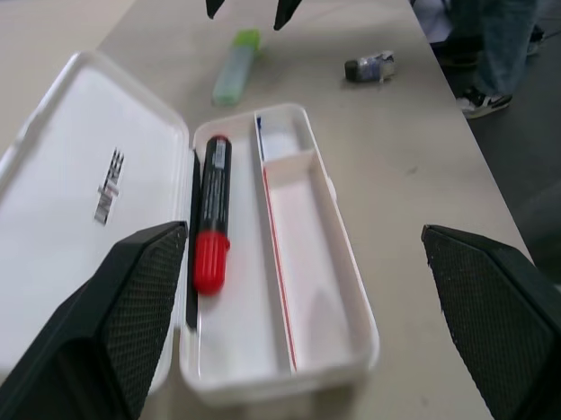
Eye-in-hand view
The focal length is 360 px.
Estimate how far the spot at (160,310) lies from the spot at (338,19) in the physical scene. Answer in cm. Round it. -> Approximately 39 cm
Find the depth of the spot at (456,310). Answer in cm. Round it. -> Approximately 8 cm
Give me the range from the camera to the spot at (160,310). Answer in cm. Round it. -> Approximately 8 cm
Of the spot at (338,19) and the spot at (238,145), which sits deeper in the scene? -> The spot at (338,19)
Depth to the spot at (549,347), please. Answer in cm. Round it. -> Approximately 6 cm
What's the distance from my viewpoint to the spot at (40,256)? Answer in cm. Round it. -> Approximately 14 cm
